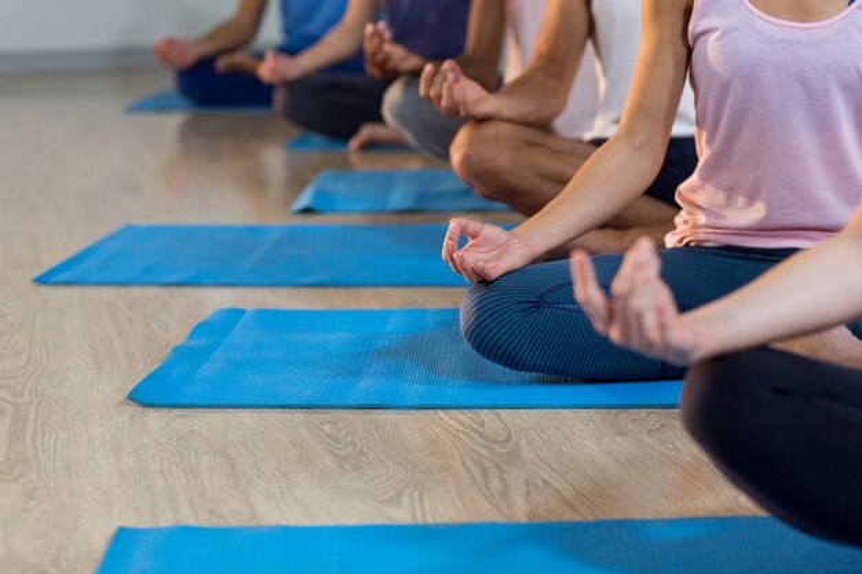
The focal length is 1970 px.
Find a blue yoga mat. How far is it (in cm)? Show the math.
Location: (361, 366)
Opposite edges: (167, 358), (679, 387)
Span in the image = √((679 − 167)² + (387 − 358)²) = 513 px
True span ≈ 68.0 cm
Depth = focal length × true span / span in the image = 1970 × 68.0 / 513 = 261.1 cm
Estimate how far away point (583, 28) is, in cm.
307.2
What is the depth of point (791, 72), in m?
2.352
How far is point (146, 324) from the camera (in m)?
2.894
